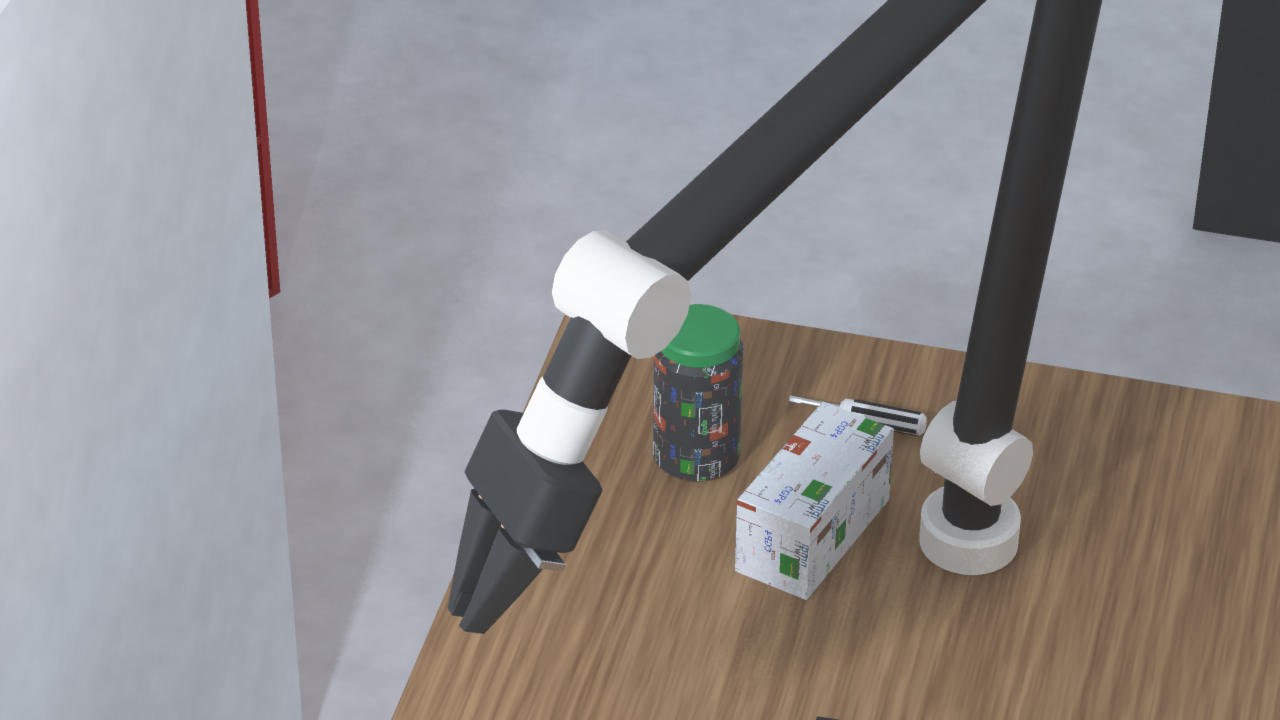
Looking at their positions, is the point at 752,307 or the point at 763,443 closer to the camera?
the point at 763,443

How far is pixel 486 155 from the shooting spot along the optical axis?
13.690 feet

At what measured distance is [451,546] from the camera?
3638 millimetres

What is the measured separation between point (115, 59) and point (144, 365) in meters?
0.28

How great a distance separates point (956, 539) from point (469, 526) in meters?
0.56

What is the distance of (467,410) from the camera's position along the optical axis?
3.81 metres

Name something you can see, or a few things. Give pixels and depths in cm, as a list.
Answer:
- box [813, 500]: 261.9 cm
- screwdriver [878, 414]: 278.6 cm

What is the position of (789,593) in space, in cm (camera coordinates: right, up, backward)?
(11.3, -17.7, -264.9)

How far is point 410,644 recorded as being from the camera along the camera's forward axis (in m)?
3.52

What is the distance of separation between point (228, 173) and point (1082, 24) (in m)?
0.80

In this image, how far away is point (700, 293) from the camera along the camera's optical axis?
396.9cm

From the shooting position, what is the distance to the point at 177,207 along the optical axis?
2763 mm

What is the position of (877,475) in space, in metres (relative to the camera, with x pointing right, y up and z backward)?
(0.183, -0.089, -2.688)

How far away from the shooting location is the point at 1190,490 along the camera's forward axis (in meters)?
2.74

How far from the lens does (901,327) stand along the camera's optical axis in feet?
12.87

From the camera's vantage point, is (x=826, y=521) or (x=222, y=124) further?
(x=222, y=124)

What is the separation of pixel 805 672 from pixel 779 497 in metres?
0.14

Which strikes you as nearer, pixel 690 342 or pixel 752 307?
pixel 690 342
